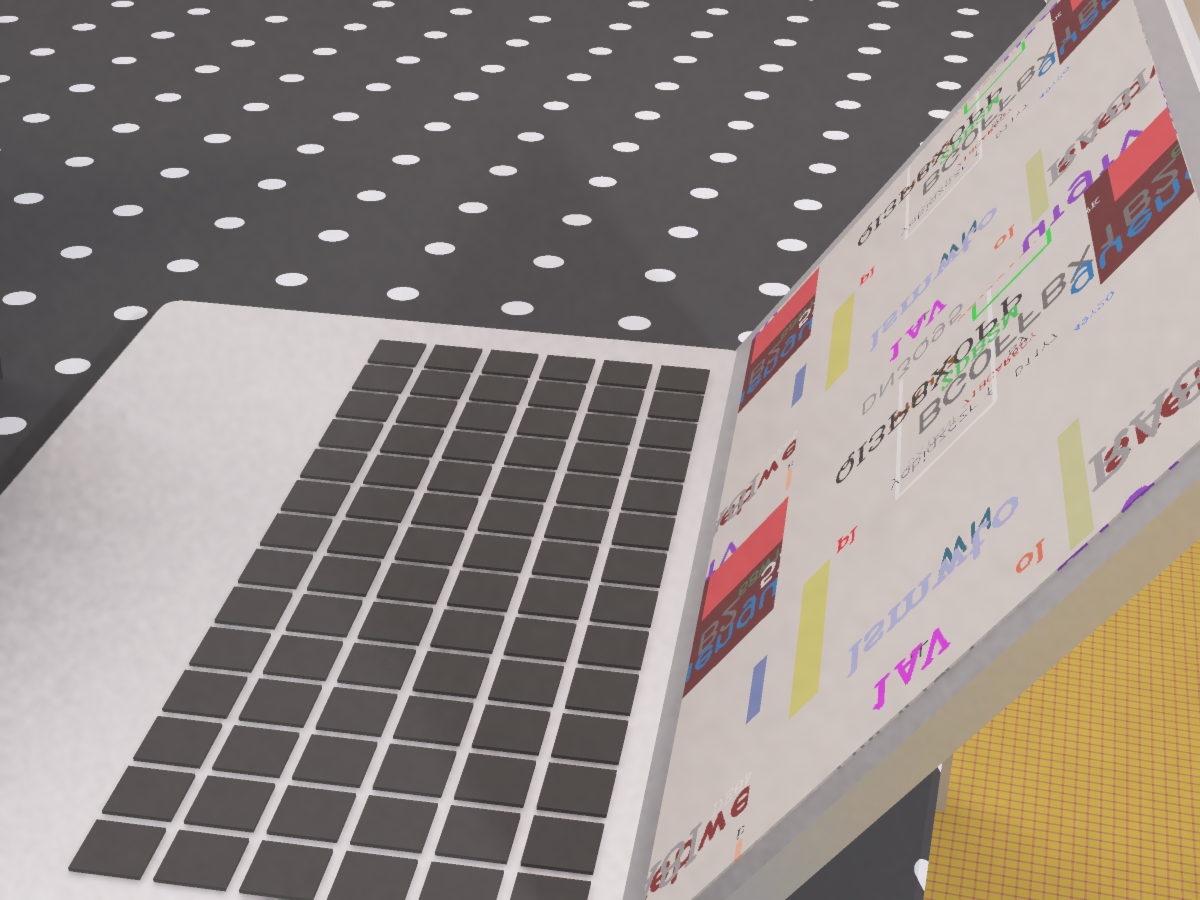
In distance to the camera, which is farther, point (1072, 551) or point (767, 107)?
point (767, 107)

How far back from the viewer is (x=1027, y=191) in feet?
1.525

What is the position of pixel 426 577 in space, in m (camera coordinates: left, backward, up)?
(0.047, -0.507, -0.034)

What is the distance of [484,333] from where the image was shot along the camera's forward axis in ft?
2.100

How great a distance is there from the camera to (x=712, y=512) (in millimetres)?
533

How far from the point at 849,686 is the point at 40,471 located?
285mm

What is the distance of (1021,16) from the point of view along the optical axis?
1.026 metres

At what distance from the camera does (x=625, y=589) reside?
50.4 cm

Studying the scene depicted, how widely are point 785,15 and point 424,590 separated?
1.972ft

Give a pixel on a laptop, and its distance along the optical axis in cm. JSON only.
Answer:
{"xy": [618, 540], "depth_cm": 52.5}

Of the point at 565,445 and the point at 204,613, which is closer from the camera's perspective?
the point at 204,613

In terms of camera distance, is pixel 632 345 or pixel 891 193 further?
pixel 632 345

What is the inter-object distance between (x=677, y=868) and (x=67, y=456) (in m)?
0.261

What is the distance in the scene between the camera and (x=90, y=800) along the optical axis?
426 mm

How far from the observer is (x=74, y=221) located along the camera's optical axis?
0.747m

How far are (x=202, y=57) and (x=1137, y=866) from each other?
0.911 meters

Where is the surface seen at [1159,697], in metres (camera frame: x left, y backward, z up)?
(-0.470, -1.586, -0.208)

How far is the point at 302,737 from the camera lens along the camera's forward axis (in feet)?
1.467
